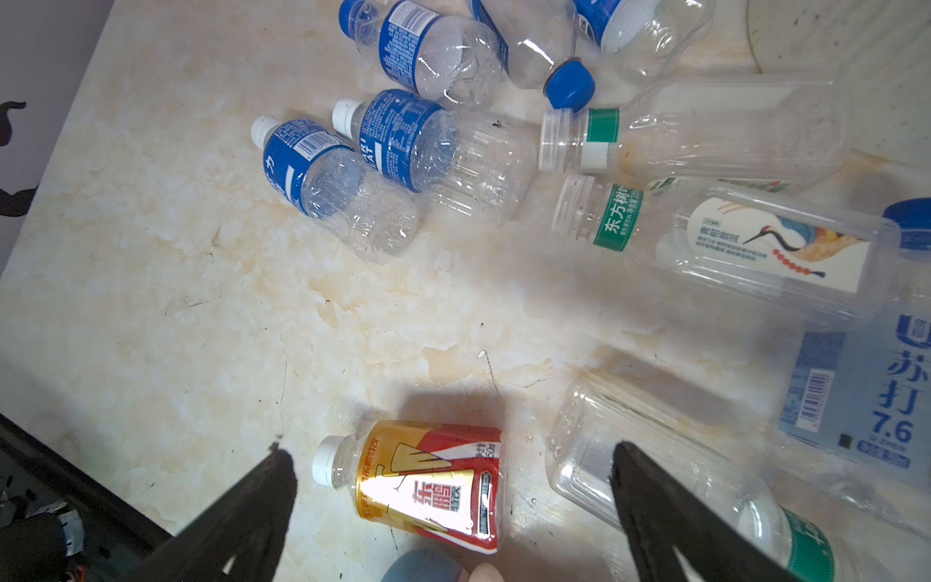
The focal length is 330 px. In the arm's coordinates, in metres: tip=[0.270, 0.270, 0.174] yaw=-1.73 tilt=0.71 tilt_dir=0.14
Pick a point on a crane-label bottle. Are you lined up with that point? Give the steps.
Crane-label bottle: pixel (775, 246)
Going straight down, the gripper lands at: (500, 391)
Gap right in the picture ≈ 0.150 m
Gap up in the picture ≈ 0.079 m
Picture right, in the arm's axes = (cos(yaw), sin(yaw)) = (cos(-1.73), sin(-1.73)) = (-0.159, -0.987)
Picture up, in the arm's axes = (-sin(yaw), cos(yaw)) = (0.987, -0.159)
Move = gap right × picture right + gap up × picture up = 0.150 × (-0.159, -0.987) + 0.079 × (0.987, -0.159) = (0.054, -0.161) m
Goal = tip + move = (0.270, 0.270) + (0.054, -0.161) = (0.324, 0.109) m
Distance to move = √(0.054² + (-0.161)²) = 0.170 m
Lined up (within 0.02 m)? 0.170 ≥ 0.02, so no
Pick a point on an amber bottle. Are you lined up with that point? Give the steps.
Amber bottle: pixel (428, 483)
Going straight down, the gripper lands at: (500, 391)
Gap right in the picture ≈ -0.040 m
Gap up in the picture ≈ -0.044 m
Picture right, in the arm's axes = (cos(yaw), sin(yaw)) = (cos(-1.73), sin(-1.73)) = (-0.159, -0.987)
Picture up, in the arm's axes = (-sin(yaw), cos(yaw)) = (0.987, -0.159)
Move = gap right × picture right + gap up × picture up = -0.040 × (-0.159, -0.987) + (-0.044) × (0.987, -0.159) = (-0.037, 0.046) m
Goal = tip + move = (0.270, 0.270) + (-0.037, 0.046) = (0.233, 0.316) m
Distance to move = √((-0.037)² + 0.046²) = 0.059 m
Lined up (within 0.02 m)? 0.059 ≥ 0.02, so no
